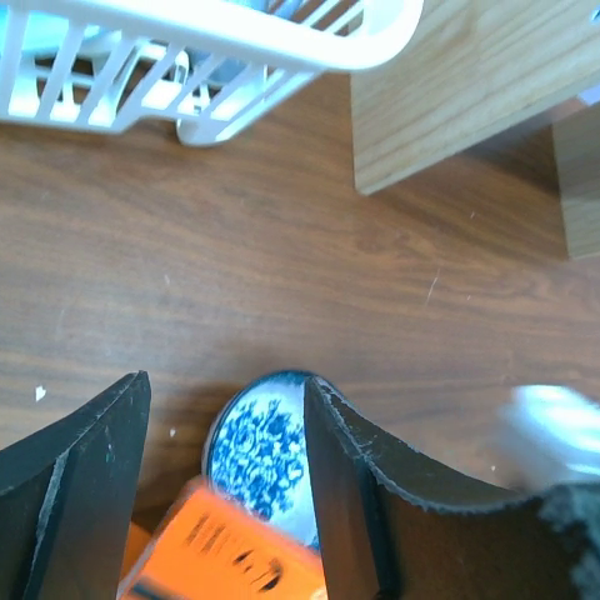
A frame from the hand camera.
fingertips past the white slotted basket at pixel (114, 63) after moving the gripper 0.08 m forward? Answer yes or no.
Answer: no
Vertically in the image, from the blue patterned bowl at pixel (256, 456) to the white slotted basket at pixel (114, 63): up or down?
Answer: up
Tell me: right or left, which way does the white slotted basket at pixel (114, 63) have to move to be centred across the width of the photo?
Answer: right
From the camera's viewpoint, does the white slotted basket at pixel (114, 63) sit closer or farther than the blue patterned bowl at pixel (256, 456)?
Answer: closer
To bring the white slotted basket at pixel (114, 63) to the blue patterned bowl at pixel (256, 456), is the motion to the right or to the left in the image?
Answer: right
